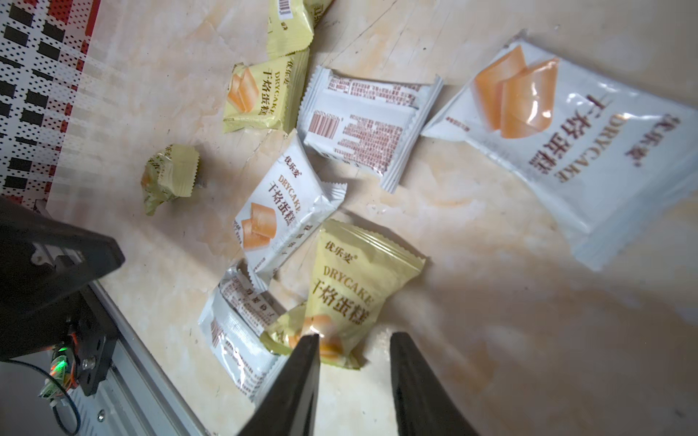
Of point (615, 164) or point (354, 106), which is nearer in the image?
point (615, 164)

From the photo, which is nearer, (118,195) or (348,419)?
(348,419)

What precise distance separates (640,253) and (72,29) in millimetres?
758

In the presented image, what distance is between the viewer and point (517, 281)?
0.105 metres

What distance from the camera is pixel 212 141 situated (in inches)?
8.54

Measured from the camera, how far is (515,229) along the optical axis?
0.351 feet

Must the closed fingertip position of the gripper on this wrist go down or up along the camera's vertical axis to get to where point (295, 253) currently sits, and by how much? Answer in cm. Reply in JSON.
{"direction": "up", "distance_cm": 2.7}

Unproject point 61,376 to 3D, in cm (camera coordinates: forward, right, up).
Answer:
(27.4, -32.6, -17.0)

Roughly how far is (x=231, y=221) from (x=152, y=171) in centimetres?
8.6

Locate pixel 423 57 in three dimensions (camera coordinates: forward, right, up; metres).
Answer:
(0.135, 0.040, 0.081)

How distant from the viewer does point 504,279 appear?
0.107 metres

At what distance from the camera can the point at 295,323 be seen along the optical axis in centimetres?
12.3

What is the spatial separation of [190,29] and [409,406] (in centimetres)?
35.5

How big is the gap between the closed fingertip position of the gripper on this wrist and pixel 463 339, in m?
0.054

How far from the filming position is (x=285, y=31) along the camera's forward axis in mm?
159

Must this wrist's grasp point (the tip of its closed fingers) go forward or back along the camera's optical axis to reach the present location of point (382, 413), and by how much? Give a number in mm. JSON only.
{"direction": "forward", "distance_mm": 29}

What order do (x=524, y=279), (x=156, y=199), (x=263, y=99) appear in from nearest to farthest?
1. (x=524, y=279)
2. (x=263, y=99)
3. (x=156, y=199)

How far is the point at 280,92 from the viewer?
163 millimetres

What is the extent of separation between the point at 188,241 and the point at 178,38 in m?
0.215

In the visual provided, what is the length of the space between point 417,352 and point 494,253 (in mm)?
58

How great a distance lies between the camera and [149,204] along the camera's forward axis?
8.68 inches

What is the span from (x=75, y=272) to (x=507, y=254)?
8.55 inches

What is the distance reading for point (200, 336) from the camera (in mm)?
197

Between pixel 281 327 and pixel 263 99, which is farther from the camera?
pixel 263 99

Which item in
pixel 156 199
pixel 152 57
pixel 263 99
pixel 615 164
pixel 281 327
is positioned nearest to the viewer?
pixel 615 164

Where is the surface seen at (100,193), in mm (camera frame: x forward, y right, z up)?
(319, -328, 26)

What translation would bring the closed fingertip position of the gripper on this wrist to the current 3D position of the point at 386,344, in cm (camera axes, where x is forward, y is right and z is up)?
(3.2, 1.8, -1.2)
